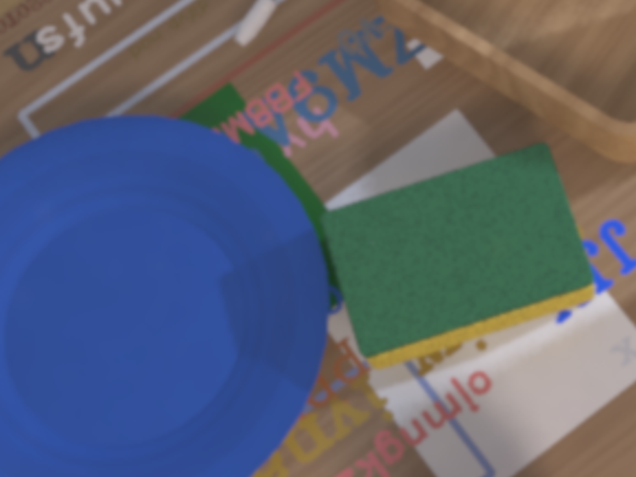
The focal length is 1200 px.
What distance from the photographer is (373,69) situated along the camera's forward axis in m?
0.606

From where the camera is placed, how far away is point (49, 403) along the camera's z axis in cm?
58.6

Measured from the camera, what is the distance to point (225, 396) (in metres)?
0.566

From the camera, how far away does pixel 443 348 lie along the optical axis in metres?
0.552

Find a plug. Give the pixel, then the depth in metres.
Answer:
(258, 16), 0.619 metres

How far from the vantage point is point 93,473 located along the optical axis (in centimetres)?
56.5
